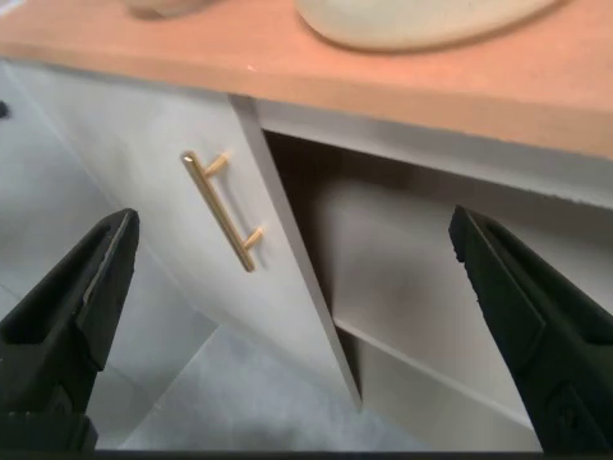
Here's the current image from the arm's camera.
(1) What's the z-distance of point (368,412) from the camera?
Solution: 831 mm
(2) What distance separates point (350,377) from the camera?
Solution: 705 mm
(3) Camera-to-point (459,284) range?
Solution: 504 mm
